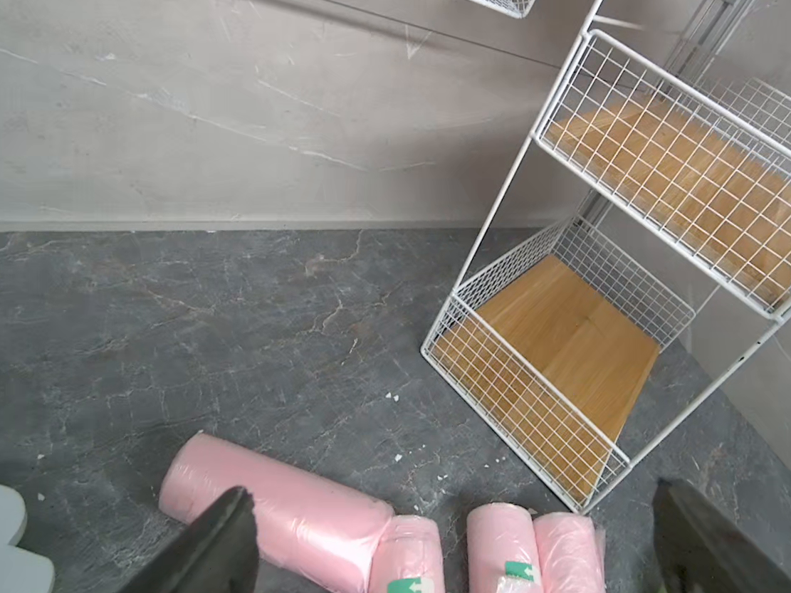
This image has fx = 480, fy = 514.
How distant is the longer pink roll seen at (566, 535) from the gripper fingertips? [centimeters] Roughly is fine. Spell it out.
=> thirty centimetres
